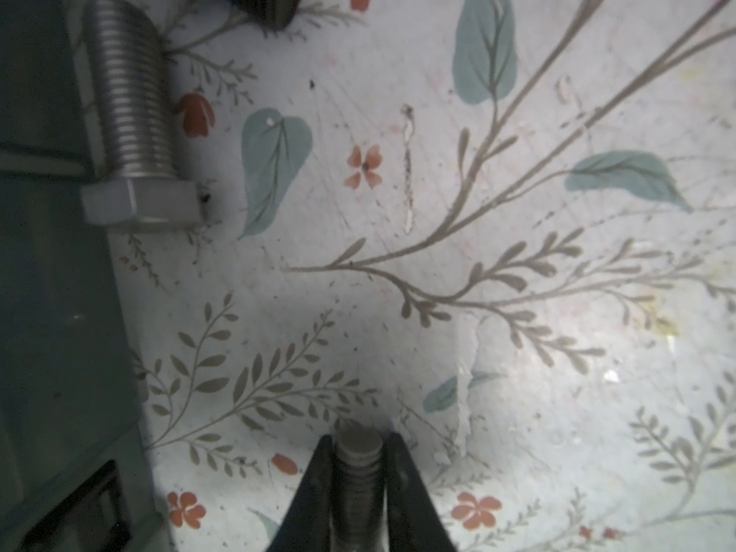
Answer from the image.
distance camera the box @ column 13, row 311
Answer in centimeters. 6.8 centimeters
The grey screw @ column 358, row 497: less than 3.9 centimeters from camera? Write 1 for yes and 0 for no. 0
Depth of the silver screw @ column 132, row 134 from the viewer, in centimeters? 7.3 centimeters
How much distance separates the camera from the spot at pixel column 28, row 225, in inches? 2.8 inches
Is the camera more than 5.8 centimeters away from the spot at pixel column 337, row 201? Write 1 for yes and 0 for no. 1
